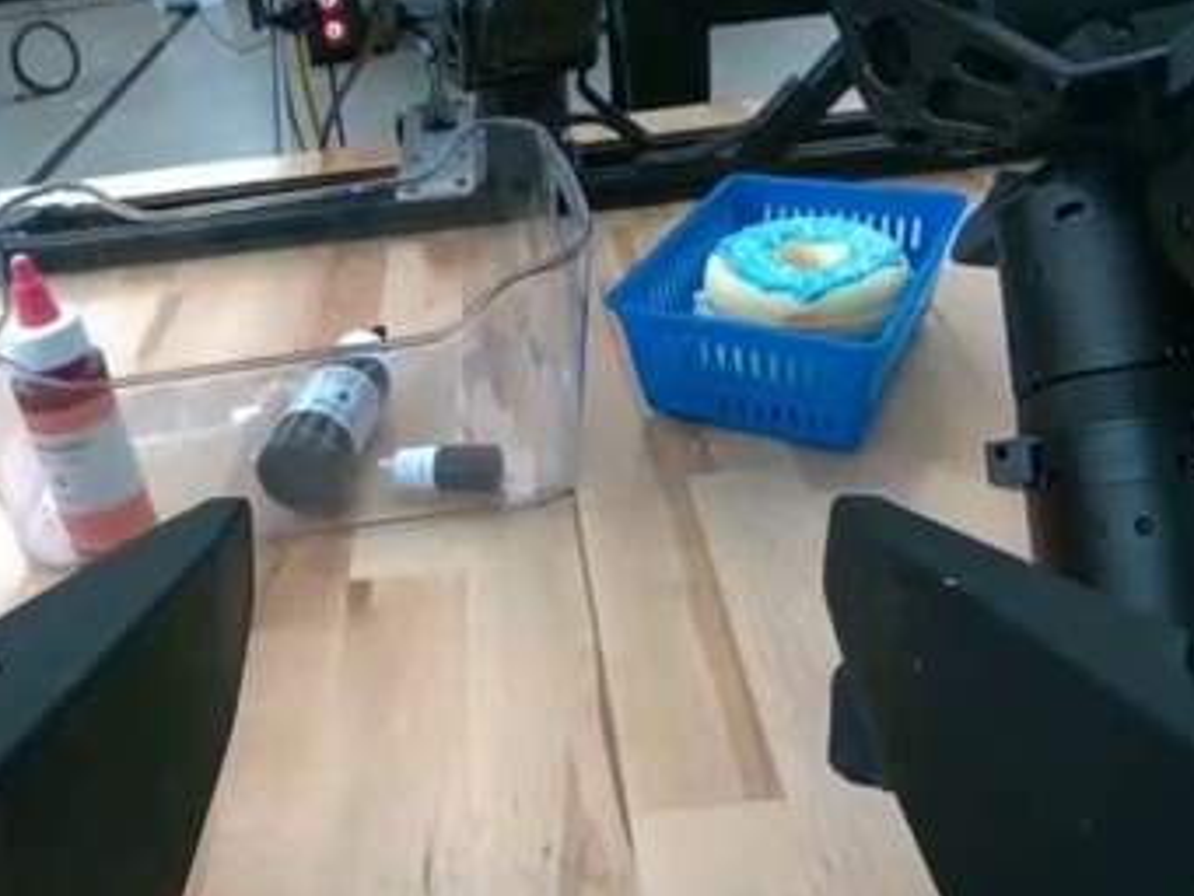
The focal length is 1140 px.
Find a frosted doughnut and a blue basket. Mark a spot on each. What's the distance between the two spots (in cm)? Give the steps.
Frosted doughnut: at (803, 274), depth ≈ 45.2 cm
Blue basket: at (765, 379), depth ≈ 44.4 cm
Difference across the image ≈ 4.5 cm
Depth difference = 45.2 - 44.4 = 0.8 cm
Distance = √(difference across the image² + depth difference²) = √(4.5² + 0.8²) = 4.6 cm
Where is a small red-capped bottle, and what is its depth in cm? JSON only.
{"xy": [71, 418], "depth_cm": 41.1}
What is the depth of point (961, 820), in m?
0.085
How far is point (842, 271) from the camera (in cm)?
44.7
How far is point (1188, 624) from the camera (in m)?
0.220
